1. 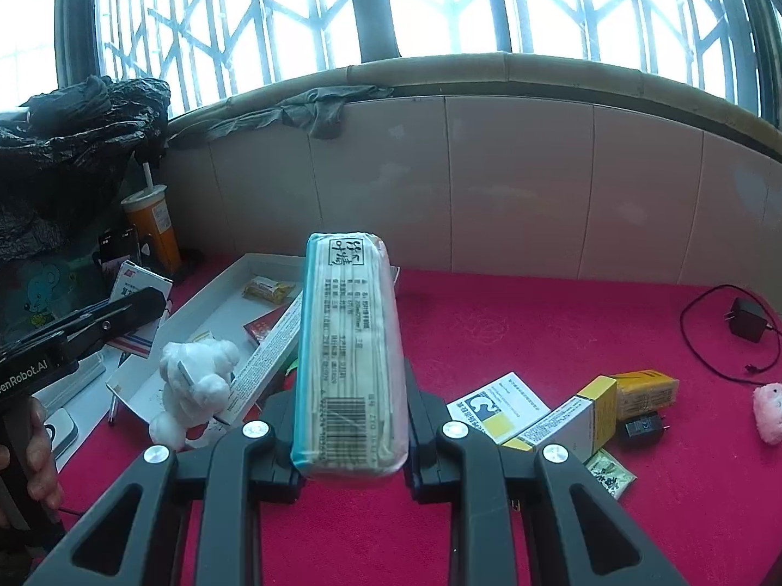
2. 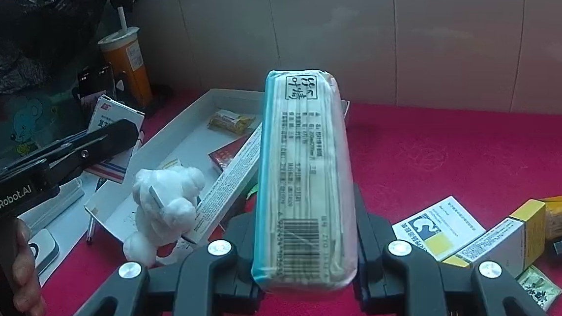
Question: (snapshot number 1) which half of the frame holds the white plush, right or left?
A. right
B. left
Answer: B. left

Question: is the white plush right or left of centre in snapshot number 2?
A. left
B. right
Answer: A. left

